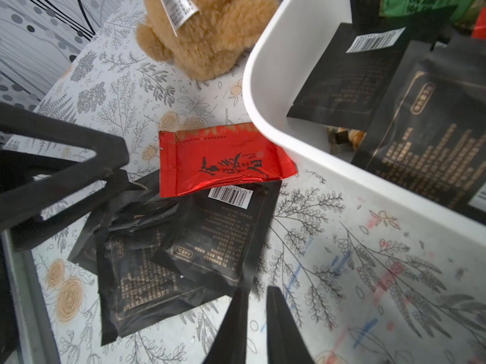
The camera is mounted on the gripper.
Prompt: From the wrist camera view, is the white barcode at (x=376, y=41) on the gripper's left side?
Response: No.

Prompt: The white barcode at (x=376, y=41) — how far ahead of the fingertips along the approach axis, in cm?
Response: Close to 10.9 centimetres.

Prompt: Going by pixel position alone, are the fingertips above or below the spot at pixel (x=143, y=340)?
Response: In the picture, the fingertips are above the spot at pixel (x=143, y=340).

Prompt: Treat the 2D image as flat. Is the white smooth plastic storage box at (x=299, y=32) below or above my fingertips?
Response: In the 2D image, the white smooth plastic storage box at (x=299, y=32) is above the fingertips.

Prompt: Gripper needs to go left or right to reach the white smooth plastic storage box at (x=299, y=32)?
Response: I'd say right.

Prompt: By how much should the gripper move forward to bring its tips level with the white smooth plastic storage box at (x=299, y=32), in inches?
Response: Roughly 4.6 inches ahead of the tips.

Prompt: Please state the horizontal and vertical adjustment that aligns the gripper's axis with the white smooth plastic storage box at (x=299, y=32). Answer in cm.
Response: Move the gripper 2.9 centimetres to the right and 11.3 centimetres up.

